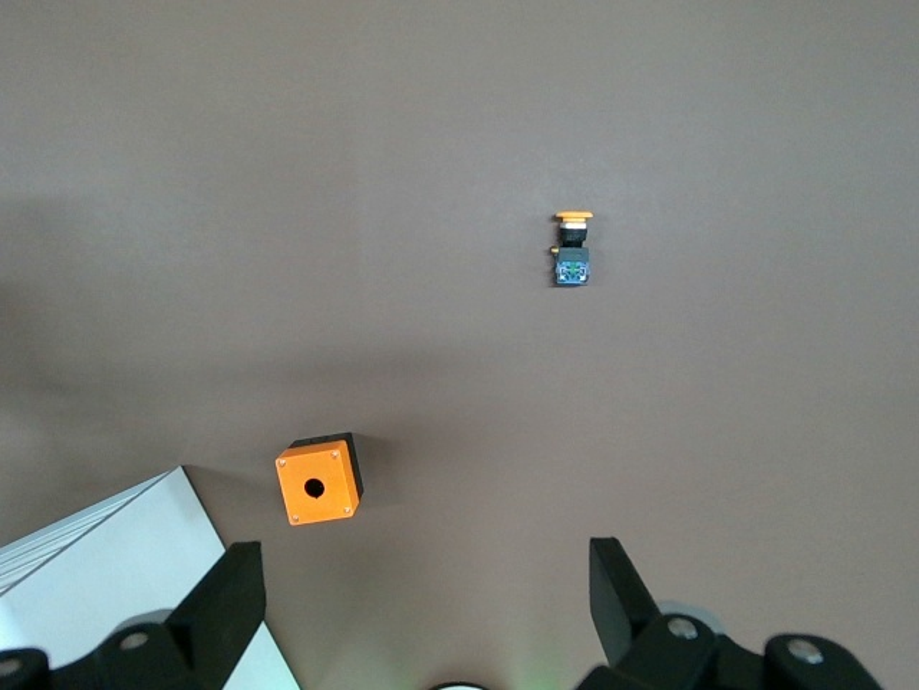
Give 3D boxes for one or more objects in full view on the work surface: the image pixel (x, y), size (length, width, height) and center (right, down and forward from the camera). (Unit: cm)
orange box: [319, 477], [8.5, 8.0, 6.2], [-15.1, 14.4, 62.7] cm

